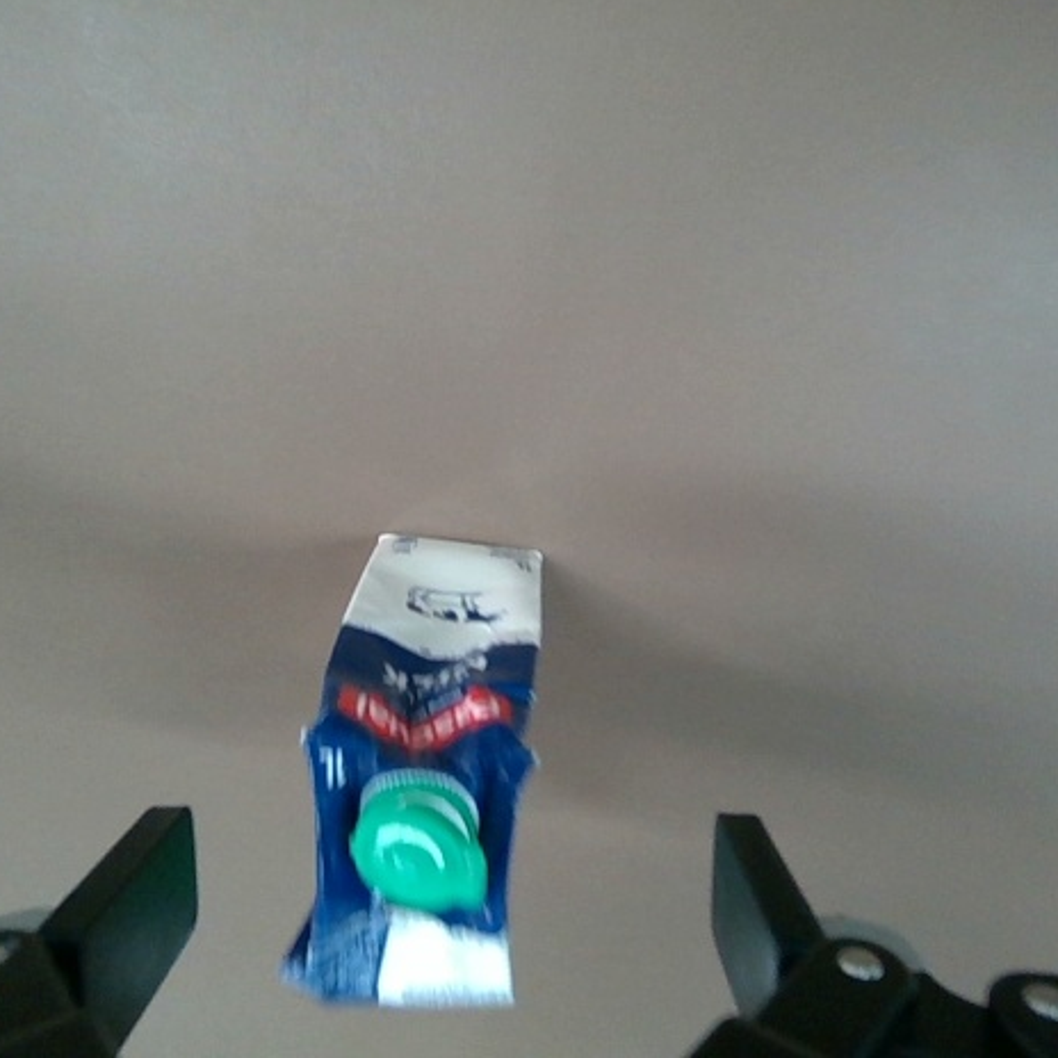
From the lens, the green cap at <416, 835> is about 0.217 m away.
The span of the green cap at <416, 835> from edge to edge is 0.032 m.
